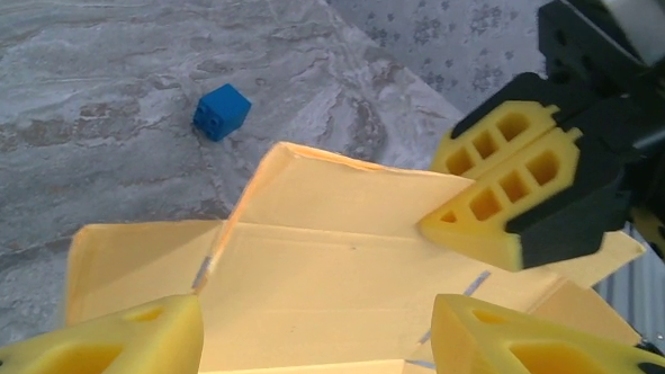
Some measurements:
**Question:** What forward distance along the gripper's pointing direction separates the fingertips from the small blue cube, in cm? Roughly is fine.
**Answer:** 30 cm

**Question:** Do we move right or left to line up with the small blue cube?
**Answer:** Left

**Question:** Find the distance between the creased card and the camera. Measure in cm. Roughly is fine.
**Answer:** 17 cm

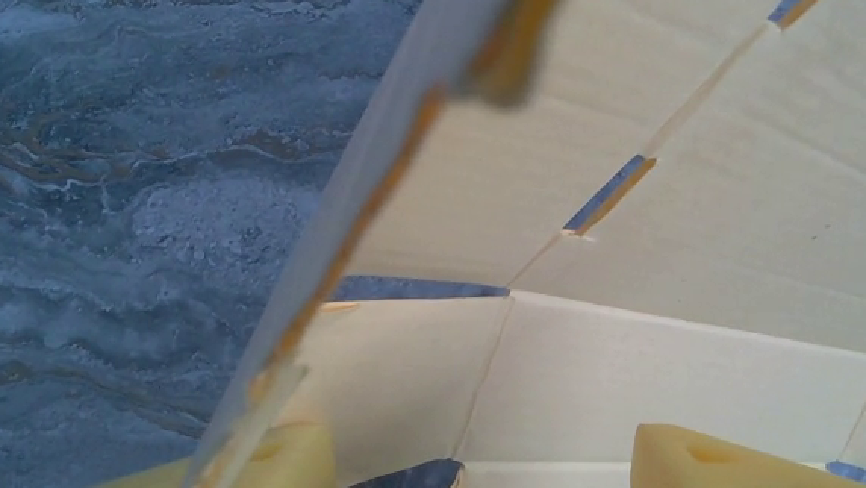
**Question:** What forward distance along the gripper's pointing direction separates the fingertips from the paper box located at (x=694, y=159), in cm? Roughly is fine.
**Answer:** 2 cm

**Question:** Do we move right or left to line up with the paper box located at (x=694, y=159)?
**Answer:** Right

